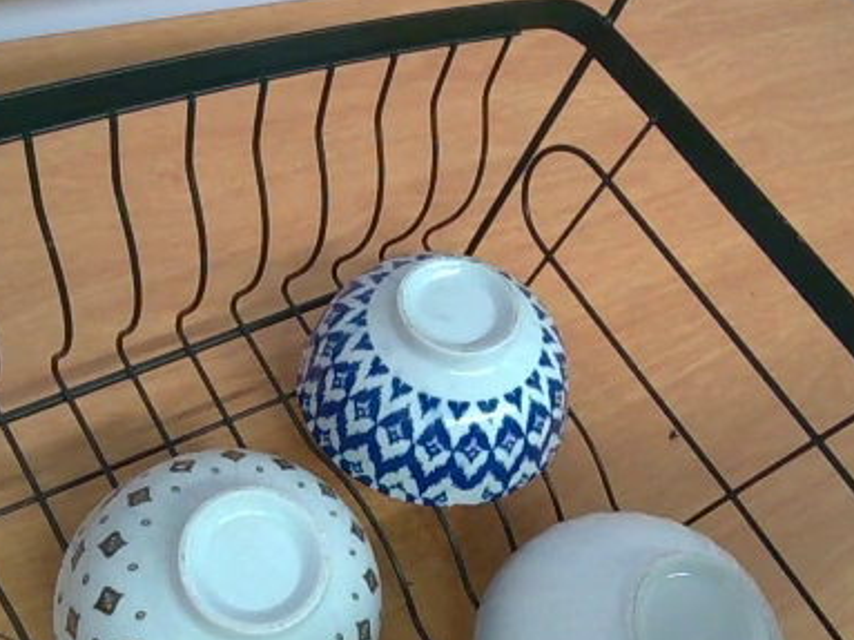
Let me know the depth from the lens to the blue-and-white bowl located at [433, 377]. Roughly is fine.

32 centimeters

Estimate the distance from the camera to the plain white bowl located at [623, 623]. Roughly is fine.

30 centimeters

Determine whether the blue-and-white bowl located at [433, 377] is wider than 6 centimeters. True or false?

true

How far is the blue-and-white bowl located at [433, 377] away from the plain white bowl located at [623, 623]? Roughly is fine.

11 centimeters

